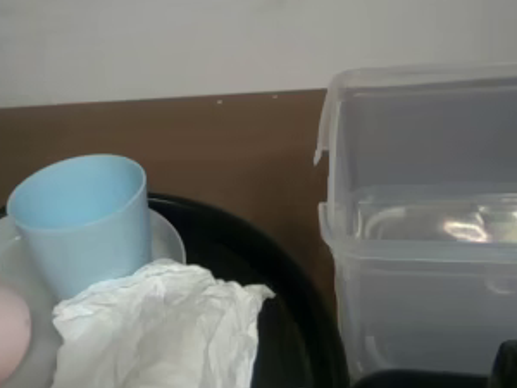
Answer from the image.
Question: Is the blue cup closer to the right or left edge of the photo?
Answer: left

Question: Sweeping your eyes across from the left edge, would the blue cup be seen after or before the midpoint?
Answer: before

